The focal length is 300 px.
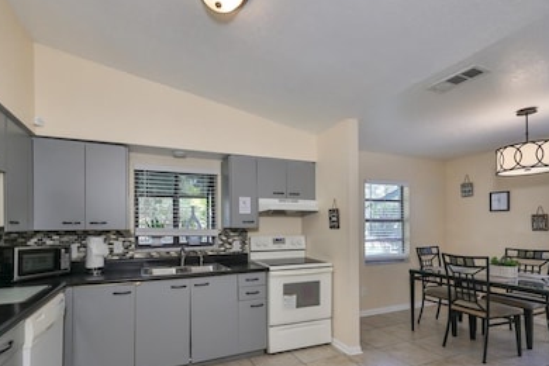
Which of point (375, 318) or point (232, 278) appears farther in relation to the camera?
point (375, 318)

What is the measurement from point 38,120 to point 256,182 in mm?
2061

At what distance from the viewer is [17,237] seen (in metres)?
2.41

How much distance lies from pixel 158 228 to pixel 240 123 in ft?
4.73

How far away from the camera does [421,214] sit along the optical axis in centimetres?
502

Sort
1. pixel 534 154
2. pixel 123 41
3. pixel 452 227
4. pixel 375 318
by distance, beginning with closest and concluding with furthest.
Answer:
pixel 123 41, pixel 534 154, pixel 375 318, pixel 452 227

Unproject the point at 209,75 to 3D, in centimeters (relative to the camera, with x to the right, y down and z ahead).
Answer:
(-61, -91, 275)

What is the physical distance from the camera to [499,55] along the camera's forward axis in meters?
2.28

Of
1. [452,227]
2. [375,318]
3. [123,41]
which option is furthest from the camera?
[452,227]

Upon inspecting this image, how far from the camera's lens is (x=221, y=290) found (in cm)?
262

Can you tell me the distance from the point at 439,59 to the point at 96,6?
2398mm

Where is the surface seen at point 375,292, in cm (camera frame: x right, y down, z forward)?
(148, 169, 440)

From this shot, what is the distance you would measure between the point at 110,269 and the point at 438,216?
502 cm

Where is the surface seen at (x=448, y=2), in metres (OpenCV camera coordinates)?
(0.92, -0.94, 1.85)

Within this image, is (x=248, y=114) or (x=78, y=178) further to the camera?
(x=248, y=114)

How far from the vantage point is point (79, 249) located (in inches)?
103

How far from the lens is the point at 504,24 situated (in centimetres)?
198

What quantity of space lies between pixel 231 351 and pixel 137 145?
216cm

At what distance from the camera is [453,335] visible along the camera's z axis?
3.48 m

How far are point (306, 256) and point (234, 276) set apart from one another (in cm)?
124

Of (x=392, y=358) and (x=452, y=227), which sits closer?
(x=392, y=358)

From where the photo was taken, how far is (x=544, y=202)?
166 inches

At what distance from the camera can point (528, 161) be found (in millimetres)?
3027
